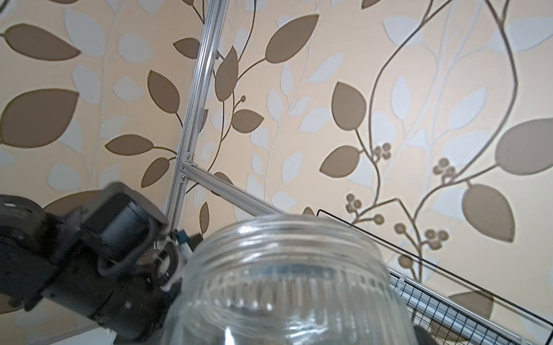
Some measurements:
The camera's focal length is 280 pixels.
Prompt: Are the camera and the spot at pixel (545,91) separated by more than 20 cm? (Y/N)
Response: Y

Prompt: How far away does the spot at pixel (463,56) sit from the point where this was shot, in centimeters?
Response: approx. 44.8 cm

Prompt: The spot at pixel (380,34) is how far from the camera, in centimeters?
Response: approx. 53.8 cm

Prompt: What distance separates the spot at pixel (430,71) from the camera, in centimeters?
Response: approx. 47.6 cm

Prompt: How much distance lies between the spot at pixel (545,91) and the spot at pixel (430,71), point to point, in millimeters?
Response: approx. 156 mm

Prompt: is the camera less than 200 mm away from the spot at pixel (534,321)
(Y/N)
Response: N

